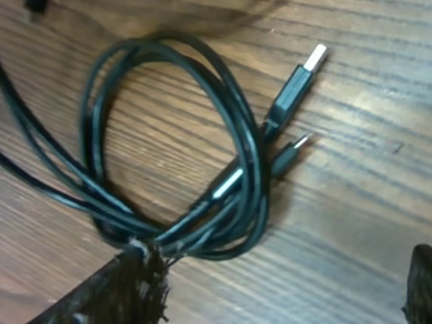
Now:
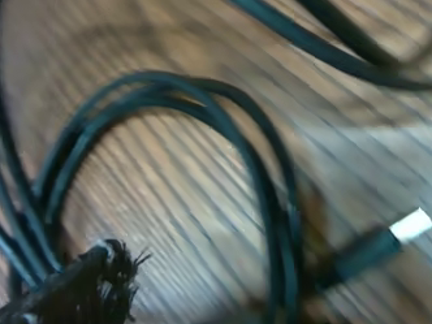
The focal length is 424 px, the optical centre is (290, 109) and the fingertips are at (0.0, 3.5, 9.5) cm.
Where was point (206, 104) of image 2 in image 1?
[159, 54]
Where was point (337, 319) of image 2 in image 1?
[294, 138]
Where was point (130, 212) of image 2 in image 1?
[149, 151]
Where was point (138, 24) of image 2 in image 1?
[94, 29]
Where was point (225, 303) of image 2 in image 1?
[226, 167]
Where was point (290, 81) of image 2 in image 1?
[207, 11]
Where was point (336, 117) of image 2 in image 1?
[246, 18]
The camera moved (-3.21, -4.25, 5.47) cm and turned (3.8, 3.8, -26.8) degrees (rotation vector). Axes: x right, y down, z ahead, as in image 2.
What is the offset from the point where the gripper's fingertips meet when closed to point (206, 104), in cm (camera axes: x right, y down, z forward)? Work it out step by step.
In image 1: (159, 54)
Lens distortion: small
With the camera's turn undone = (159, 54) rotated by (-3.8, -3.8, 26.8) degrees = (163, 21)
Parallax in y = 21 - 104 = -83 px
Pixels from centre = 21 - 109 = -88 px
Depth = (focal length * move down - pixels from centre * move ahead) / parallax = (424 * (-4.25) - (-88) * 5.47) / (-83) = (-1802 - (-481.36)) / (-83) = -1320.64 / (-83) = 15.9 cm
Right of the camera = (x - centre x) * depth / focal length = (206 - 290) * 15.9 / 424 = -3.2 cm
Down from the camera = (y - centre y) * depth / focal length = (104 - 109) * 15.9 / 424 = -0.2 cm
From the fingertips = (right, down, depth) - fingertips = (-3.2, -0.2, 15.9) - (0.0, 3.5, 9.5) = (-3.2, -3.7, 6.4) cm
If I closed now, would that point be between the fingertips? no
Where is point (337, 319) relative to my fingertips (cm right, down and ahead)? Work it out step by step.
In image 1: (294, 138)
Lens distortion: small
With the camera's turn undone = (294, 138) rotated by (-3.8, -3.8, 26.8) degrees = (247, 158)
Parallax in y = 158 - 319 = -161 px
Pixels from centre = 158 - 109 = 49 px
Depth = (focal length * move down - pixels from centre * move ahead) / parallax = (424 * (-4.25) - 49 * 5.47) / (-161) = (-1802 - 268.03) / (-161) = -2070.03 / (-161) = 12.9 cm
Right of the camera = (x - centre x) * depth / focal length = (337 - 290) * 12.9 / 424 = 1.4 cm
Down from the camera = (y - centre y) * depth / focal length = (319 - 109) * 12.9 / 424 = 6.4 cm
From the fingertips = (right, down, depth) - fingertips = (1.4, 6.4, 12.9) - (0.0, 3.5, 9.5) = (1.4, 2.9, 3.4) cm
If I closed now, would that point be between the fingertips? no
